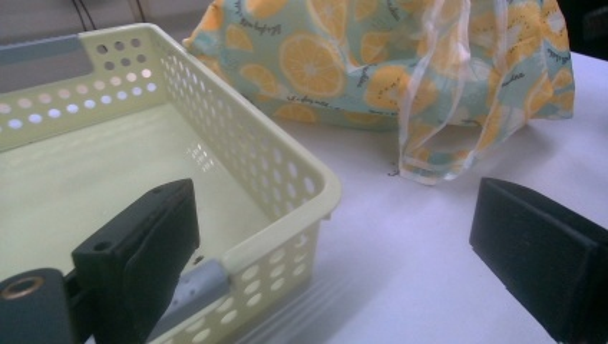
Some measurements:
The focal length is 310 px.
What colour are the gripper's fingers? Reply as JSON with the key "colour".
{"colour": "black"}
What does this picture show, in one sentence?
A plastic basket with holes in its sides sits on a white surface near a fruit-patterned bag, with dark gripper fingers in the foreground.
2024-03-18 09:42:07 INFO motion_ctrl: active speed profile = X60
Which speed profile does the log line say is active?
The active speed profile is X60.
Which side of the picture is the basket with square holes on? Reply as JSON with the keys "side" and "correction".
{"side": "left", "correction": "The holes in the basket are rounded, not square."}
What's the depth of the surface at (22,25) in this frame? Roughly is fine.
About 108 centimeters from the camera.
